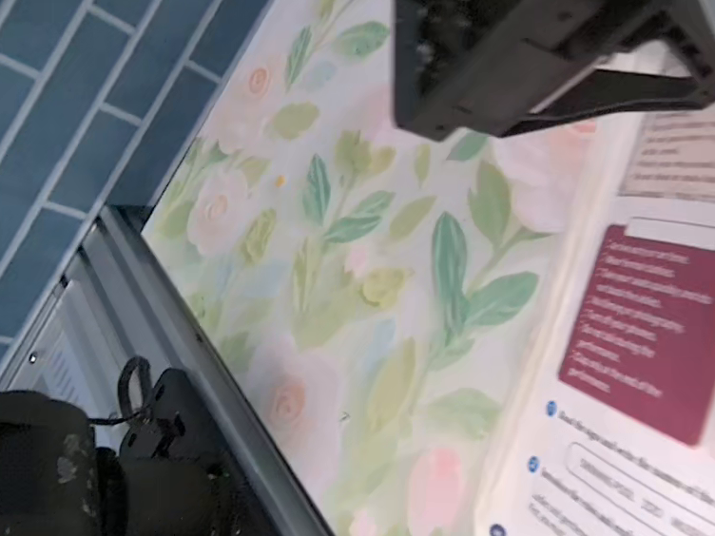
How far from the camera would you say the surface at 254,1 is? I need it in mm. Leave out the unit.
555
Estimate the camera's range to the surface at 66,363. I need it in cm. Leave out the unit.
57.1
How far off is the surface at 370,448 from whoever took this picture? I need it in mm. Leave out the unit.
342
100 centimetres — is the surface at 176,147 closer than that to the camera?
Yes.
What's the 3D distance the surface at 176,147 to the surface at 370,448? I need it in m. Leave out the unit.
0.356
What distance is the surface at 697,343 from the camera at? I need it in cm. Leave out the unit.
22.2
